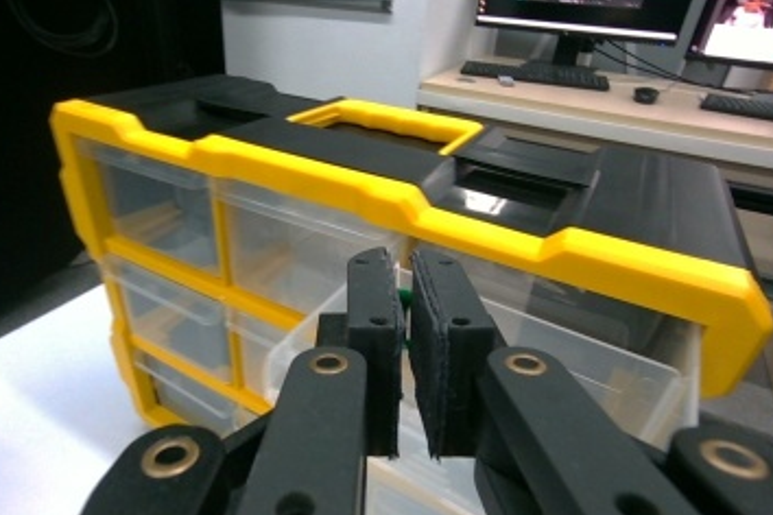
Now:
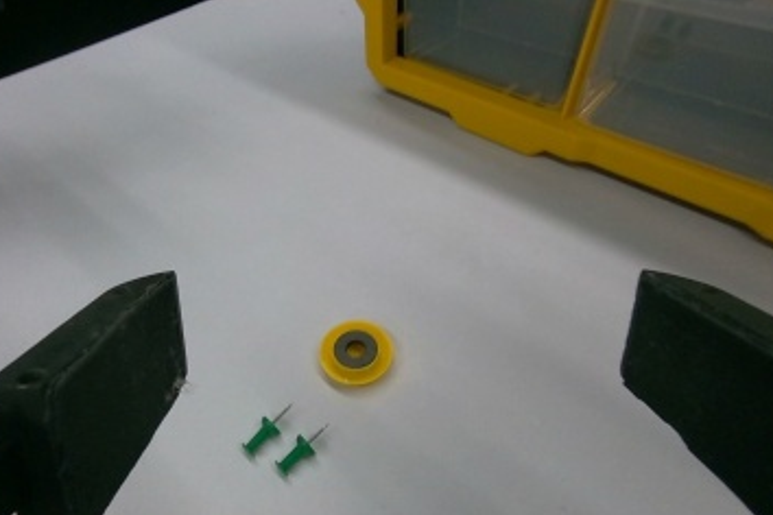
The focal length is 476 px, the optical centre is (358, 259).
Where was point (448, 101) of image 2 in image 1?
hidden
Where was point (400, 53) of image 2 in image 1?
[159, 403]
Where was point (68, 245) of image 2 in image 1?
out of view
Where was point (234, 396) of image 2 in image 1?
out of view
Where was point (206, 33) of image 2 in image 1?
[26, 359]
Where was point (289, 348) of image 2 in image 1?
out of view
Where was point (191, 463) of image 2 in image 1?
out of view
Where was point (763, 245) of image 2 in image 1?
out of view
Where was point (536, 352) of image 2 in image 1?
out of view
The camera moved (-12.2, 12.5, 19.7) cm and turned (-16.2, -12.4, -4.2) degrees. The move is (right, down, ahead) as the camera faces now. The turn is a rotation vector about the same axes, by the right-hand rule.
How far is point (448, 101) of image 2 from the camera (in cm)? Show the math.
Same point in image 1: hidden, so can't triangulate
Depth by eye ≈ 29.2 cm
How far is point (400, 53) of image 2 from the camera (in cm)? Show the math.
Same point in image 1: (159, 403)
Lens distortion: small
Corrected for the turn = (159, 403) rotated by (16.2, 12.4, 4.2) degrees = (273, 250)
Disparity in y = 250 − 53 = 197 px
Pixels from centre = 250 − 259 = -9 px
Depth = (focal length × move down − pixels from centre × move ahead) ÷ disparity = (476 × 12.5 − (-9) × 19.7) ÷ 197 = (5950 − (-177.3)) ÷ 197 = 6127.3 ÷ 197 = 31.1 cm
